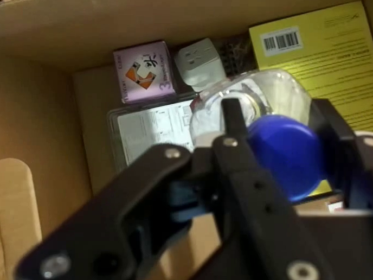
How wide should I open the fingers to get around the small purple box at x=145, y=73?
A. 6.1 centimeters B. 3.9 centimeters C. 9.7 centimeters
A. 6.1 centimeters
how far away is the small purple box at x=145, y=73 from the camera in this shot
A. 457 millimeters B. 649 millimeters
A. 457 millimeters
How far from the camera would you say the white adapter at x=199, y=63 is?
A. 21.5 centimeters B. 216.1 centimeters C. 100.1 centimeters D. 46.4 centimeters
D. 46.4 centimeters
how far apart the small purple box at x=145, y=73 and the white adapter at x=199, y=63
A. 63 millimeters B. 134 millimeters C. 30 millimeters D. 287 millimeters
A. 63 millimeters
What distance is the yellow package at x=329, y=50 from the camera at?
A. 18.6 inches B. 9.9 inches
A. 18.6 inches
